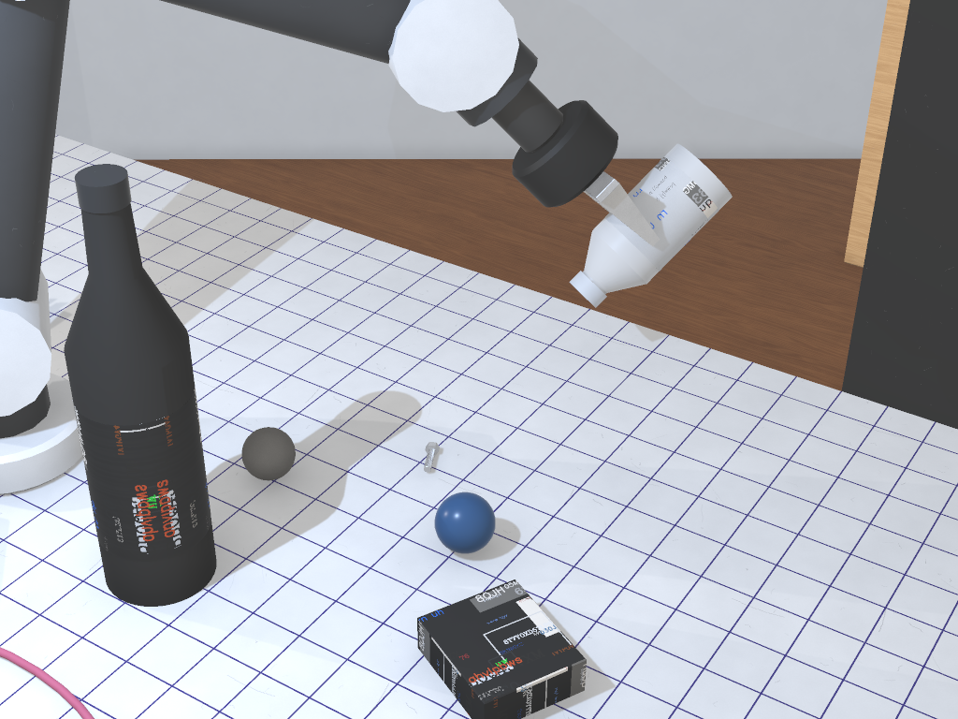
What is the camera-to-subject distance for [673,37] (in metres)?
3.114

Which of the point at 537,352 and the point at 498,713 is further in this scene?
the point at 537,352

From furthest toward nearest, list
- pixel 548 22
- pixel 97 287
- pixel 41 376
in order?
pixel 548 22 → pixel 41 376 → pixel 97 287

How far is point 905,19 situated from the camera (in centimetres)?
257.9

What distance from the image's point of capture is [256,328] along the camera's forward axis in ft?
4.140

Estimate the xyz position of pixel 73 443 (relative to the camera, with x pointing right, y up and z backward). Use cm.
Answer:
(-30.4, -6.3, -108.5)

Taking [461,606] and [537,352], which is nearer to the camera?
[461,606]

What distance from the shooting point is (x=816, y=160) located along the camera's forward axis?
3.269 m

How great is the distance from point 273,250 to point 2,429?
0.383 metres

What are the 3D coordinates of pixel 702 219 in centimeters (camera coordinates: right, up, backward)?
(17.7, 11.1, -114.4)

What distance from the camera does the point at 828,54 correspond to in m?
3.141

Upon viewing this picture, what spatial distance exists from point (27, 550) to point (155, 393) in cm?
21.3

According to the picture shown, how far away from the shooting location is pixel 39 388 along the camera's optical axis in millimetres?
1036

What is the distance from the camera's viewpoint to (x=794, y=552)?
101.9cm

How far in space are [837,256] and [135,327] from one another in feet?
7.357

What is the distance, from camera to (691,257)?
9.489ft

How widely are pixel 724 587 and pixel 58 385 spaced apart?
1.743 feet
